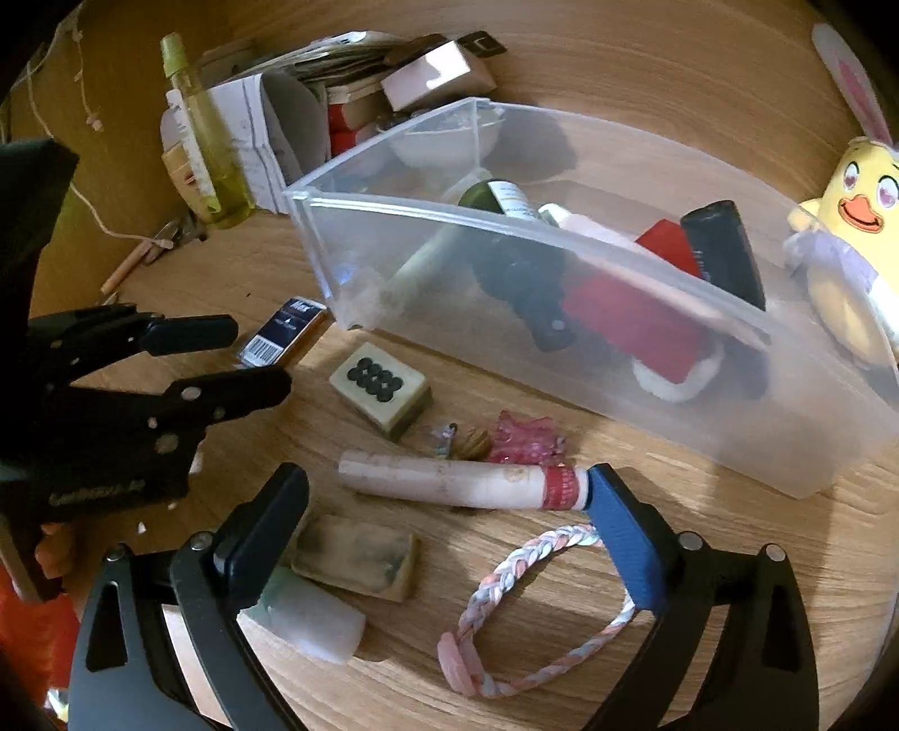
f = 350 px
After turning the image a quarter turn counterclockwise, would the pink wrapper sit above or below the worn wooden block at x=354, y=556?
Above.
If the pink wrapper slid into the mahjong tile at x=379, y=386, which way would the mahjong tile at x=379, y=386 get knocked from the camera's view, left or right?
Left.
